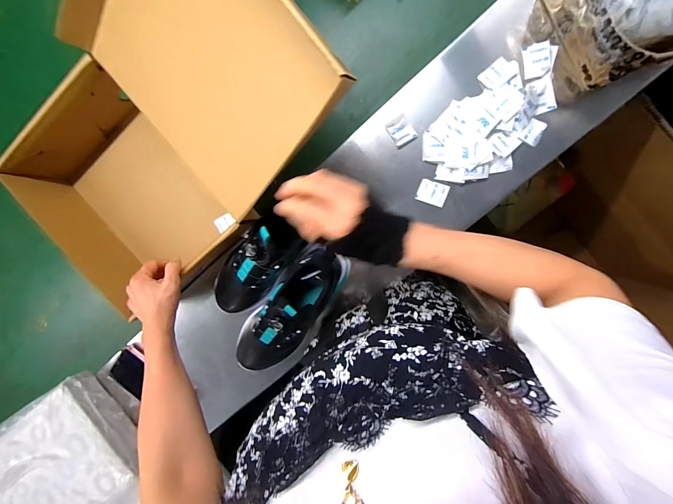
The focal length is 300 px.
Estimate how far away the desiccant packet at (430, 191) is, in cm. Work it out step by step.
Edges: (418, 188), (446, 197)
Physical size ≈ 4.9 cm
Apparent size = √((446 − 418)² + (197 − 188)²) = 29 px
Distance = focal length × physical size ÷ apparent size = 300 × 4.9 ÷ 29 = 50.7 cm
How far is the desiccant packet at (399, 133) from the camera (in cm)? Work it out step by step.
Edges: (393, 119), (408, 142)
Physical size ≈ 4.5 cm
Apparent size = √((408 − 393)² + (142 − 119)²) = 27 px
Distance = focal length × physical size ÷ apparent size = 300 × 4.5 ÷ 27 = 50.0 cm
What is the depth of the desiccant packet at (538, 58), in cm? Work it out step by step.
Edges: (539, 42), (538, 78)
Physical size ≈ 5.2 cm
Apparent size = √((539 − 538)² + (78 − 42)²) = 36 px
Distance = focal length × physical size ÷ apparent size = 300 × 5.2 ÷ 36 = 43.3 cm
